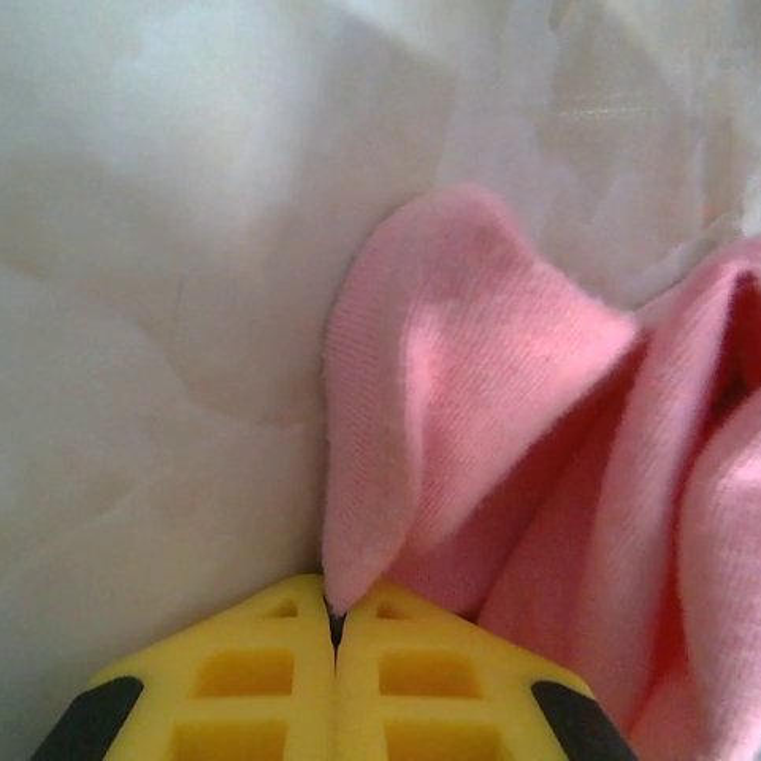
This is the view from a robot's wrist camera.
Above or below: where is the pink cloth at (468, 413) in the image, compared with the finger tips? Above.
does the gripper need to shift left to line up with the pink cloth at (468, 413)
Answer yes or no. No.
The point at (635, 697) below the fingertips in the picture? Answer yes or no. Yes.
